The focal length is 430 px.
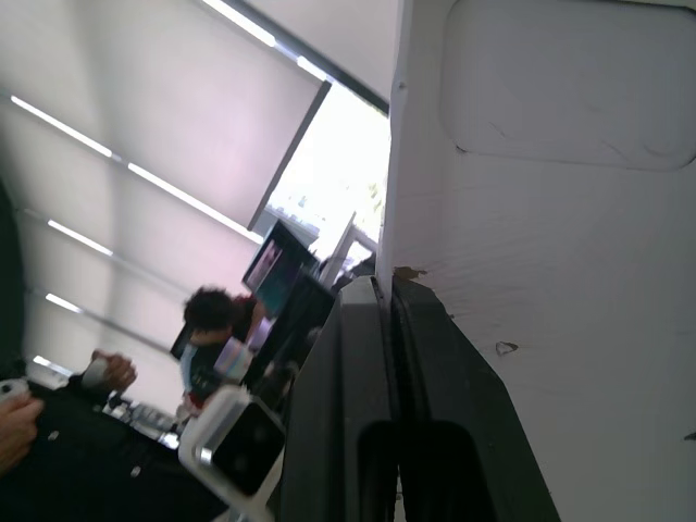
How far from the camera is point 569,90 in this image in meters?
0.124

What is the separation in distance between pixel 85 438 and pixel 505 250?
101.7 cm

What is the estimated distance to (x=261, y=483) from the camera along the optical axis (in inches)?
9.12

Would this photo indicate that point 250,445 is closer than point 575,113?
No

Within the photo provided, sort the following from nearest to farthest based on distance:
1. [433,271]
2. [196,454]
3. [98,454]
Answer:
[433,271], [196,454], [98,454]

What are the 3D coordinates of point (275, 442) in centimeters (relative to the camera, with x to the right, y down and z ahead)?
(-3.7, 10.2, 24.0)

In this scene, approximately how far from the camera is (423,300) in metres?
0.082

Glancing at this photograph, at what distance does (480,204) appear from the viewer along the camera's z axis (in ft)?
0.393

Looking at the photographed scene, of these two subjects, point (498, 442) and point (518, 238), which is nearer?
point (498, 442)

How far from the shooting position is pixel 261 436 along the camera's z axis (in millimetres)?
236

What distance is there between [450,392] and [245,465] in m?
0.199

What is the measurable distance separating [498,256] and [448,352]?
0.058m

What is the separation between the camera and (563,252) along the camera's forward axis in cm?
12.0

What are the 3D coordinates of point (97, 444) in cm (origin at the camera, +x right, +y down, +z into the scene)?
(-50.3, 37.7, 87.3)

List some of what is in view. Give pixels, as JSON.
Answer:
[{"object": "person", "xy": [213, 326]}]

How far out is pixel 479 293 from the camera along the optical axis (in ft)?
0.384

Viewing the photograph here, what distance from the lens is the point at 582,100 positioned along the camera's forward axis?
12.4 cm

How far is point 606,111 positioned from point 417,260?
0.237 ft
